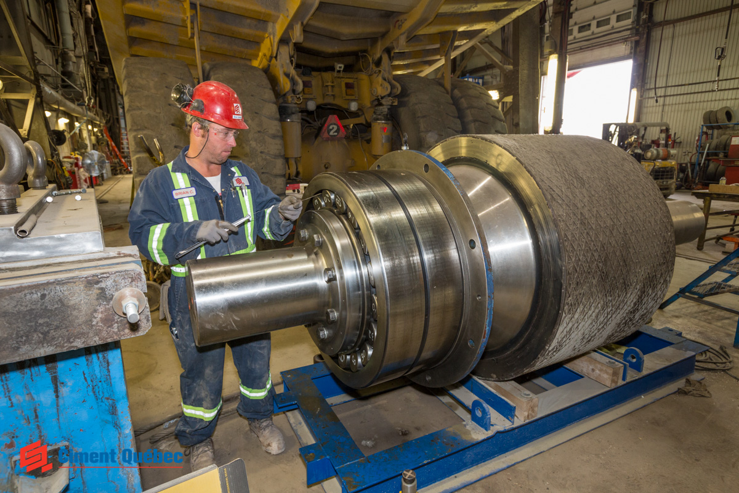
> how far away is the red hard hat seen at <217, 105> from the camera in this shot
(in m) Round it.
The camera is 2.28 m from the red hard hat seen at <217, 105>.
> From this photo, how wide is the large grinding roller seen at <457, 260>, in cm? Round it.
The large grinding roller seen at <457, 260>: about 94 cm.
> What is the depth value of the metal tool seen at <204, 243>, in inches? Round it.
Looks like 83 in.
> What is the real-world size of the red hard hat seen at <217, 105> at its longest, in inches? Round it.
That's around 12 in.
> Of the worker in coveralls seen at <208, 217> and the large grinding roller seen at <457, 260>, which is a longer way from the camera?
The worker in coveralls is the farther one.
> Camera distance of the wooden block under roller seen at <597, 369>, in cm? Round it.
It's roughly 257 cm from the lens.
